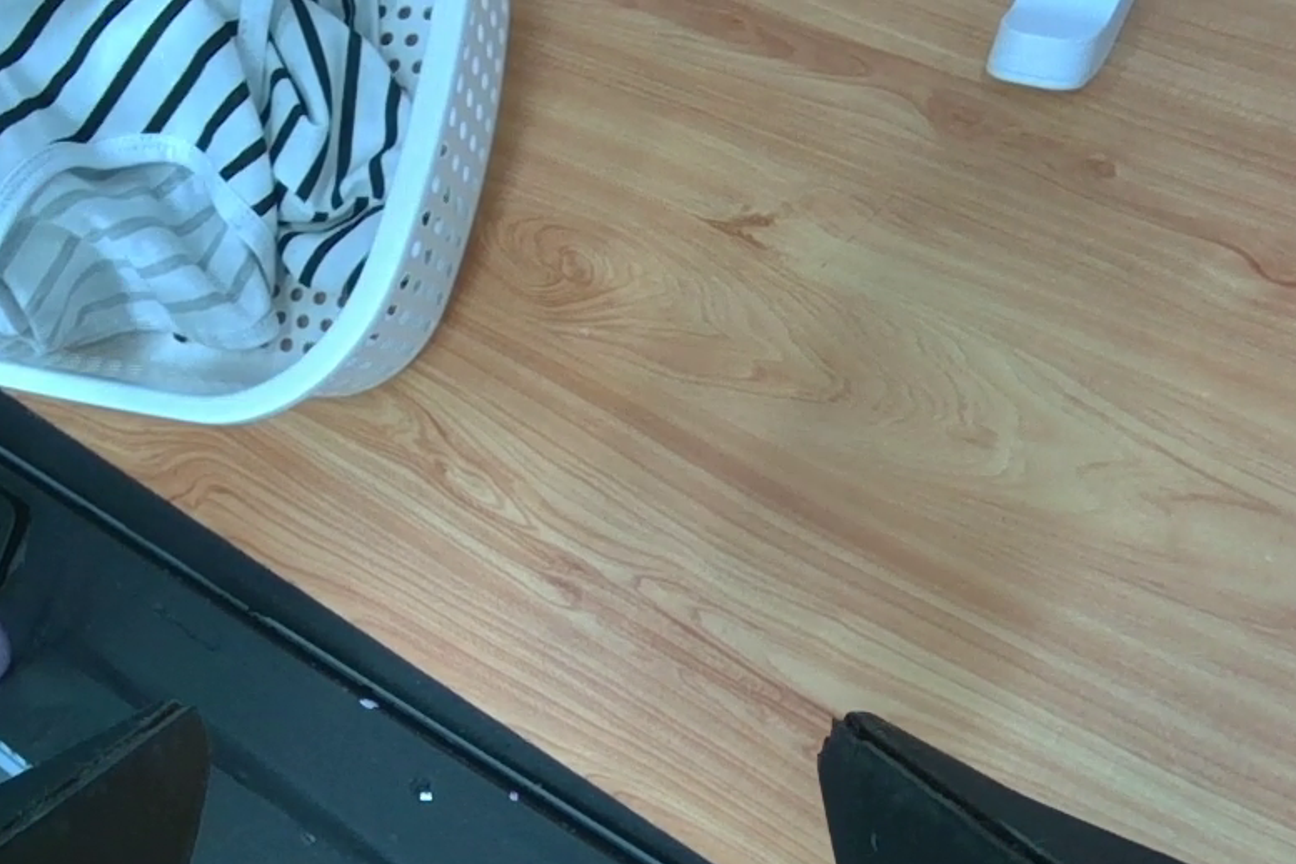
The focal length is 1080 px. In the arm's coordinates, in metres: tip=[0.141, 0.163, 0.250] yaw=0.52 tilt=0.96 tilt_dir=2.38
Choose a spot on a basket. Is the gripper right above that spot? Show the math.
Basket: pixel (349, 342)
Spot straight below the gripper: (784, 656)
Gap right in the picture ≈ -0.122 m
Gap up in the picture ≈ 0.103 m
Picture right, in the arm's axes = (cos(yaw), sin(yaw)) = (cos(0.52), sin(0.52)) = (0.868, 0.497)
Picture up, in the arm's axes = (-sin(yaw), cos(yaw)) = (-0.497, 0.868)
Move = gap right × picture right + gap up × picture up = -0.122 × (0.868, 0.497) + 0.103 × (-0.497, 0.868) = (-0.157, 0.029) m
New position = tip + move = (0.141, 0.163) + (-0.157, 0.029) = (-0.016, 0.192) m
Distance to move = √((-0.157)² + 0.029²) = 0.160 m
Lined up (within 0.02 m)? 0.160 ≥ 0.02, so no
